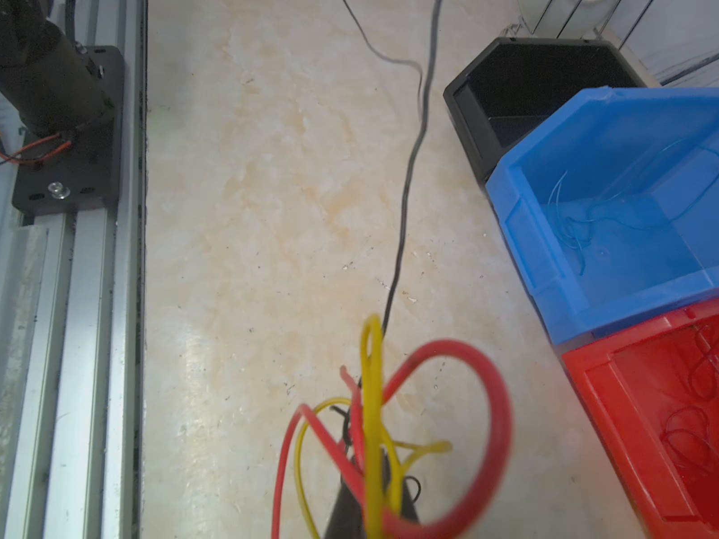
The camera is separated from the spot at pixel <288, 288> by 25.2 cm.
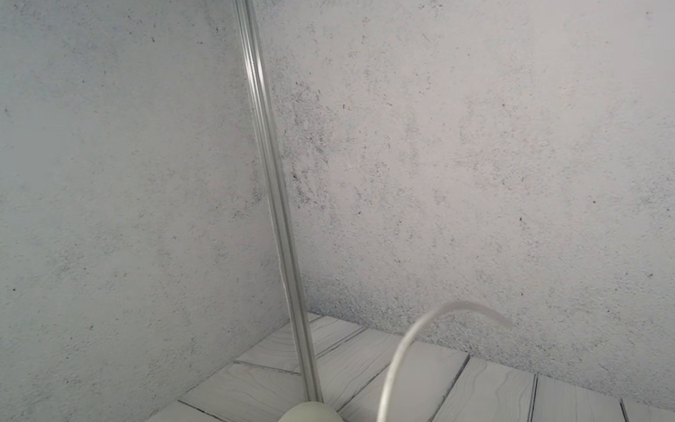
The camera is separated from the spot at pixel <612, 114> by 50.4 cm.
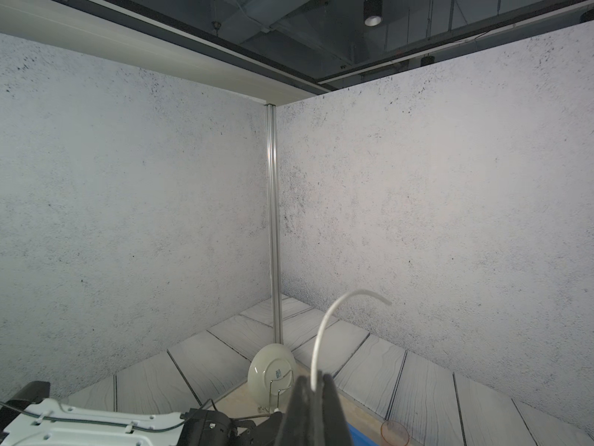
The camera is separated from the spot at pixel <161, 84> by 67.7 cm.
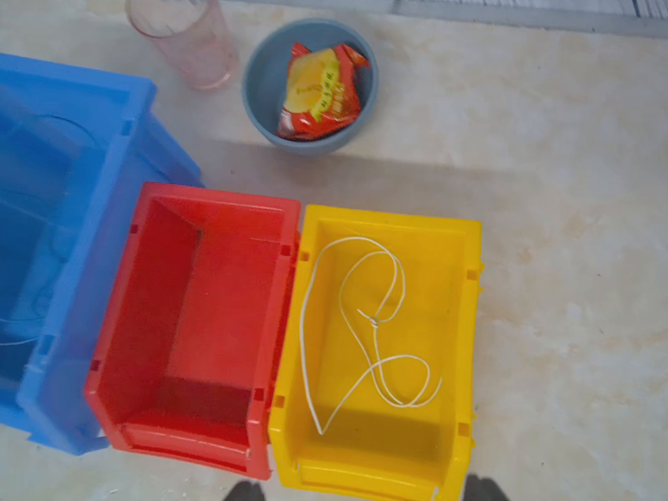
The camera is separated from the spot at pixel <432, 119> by 38.1 cm.
